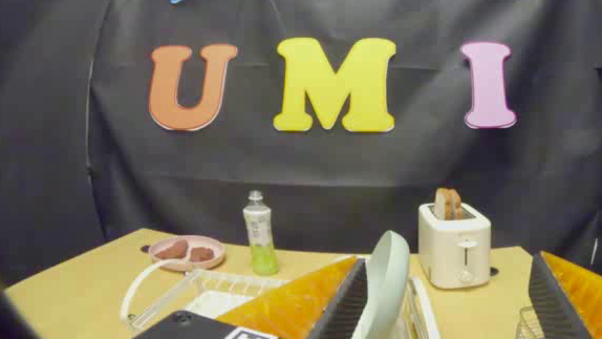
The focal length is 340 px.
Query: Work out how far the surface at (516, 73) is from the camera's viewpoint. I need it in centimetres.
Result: About 80.5 centimetres
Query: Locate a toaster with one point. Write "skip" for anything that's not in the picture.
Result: (455, 245)
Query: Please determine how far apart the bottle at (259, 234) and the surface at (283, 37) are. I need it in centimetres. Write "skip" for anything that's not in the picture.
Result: About 63.6 centimetres
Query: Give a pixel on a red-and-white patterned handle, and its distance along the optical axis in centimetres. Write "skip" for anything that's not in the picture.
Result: skip
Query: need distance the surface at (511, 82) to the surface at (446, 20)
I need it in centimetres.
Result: About 30.0 centimetres
